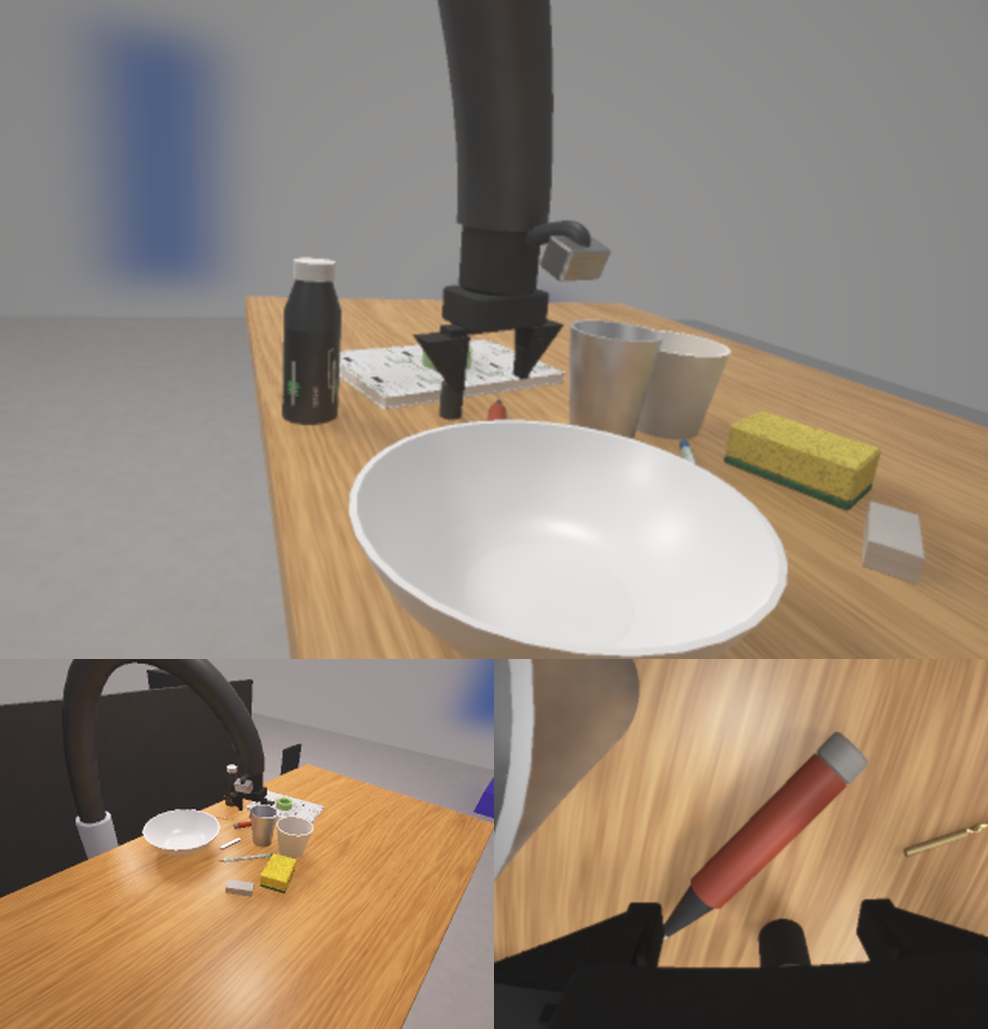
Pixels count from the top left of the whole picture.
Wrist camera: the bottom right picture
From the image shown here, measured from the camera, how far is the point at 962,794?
0.448ft

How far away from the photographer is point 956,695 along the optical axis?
0.401ft

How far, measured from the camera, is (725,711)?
0.126 meters

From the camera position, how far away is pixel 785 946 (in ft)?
0.456

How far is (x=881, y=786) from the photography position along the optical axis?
0.446ft

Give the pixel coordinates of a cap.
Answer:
(782, 945)

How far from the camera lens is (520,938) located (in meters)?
0.163

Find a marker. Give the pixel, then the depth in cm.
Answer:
[769, 830], 12.6 cm

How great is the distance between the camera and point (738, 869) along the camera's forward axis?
0.430 feet

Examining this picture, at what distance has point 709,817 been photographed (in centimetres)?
14.0
